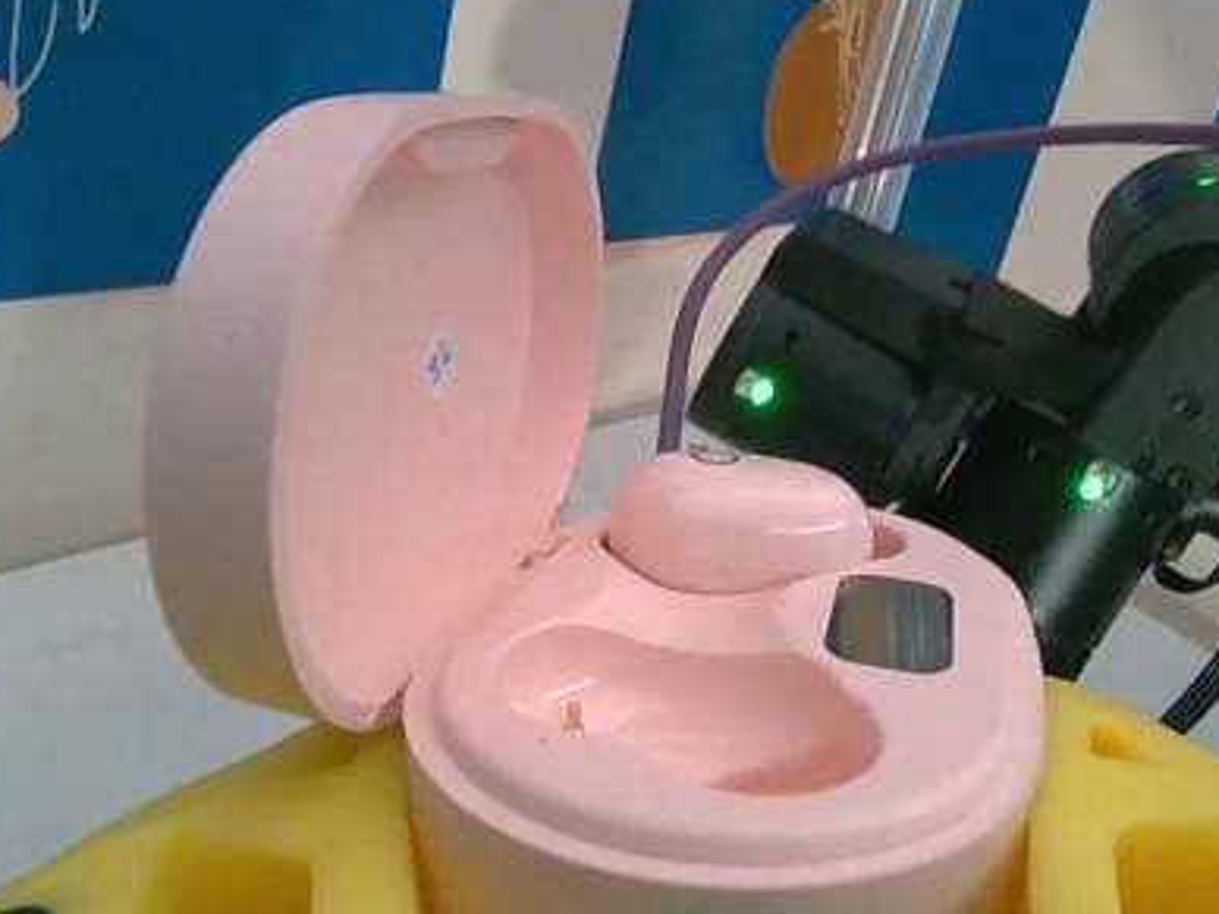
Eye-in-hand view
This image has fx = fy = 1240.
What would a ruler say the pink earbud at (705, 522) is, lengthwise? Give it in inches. around 0.8 inches
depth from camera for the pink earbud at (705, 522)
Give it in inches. The pink earbud at (705, 522) sits about 3.6 inches away.
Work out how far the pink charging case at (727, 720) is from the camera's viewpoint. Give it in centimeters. Approximately 7.7 centimeters.
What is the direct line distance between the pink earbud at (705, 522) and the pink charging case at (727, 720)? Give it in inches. About 0.7 inches, straight-line.
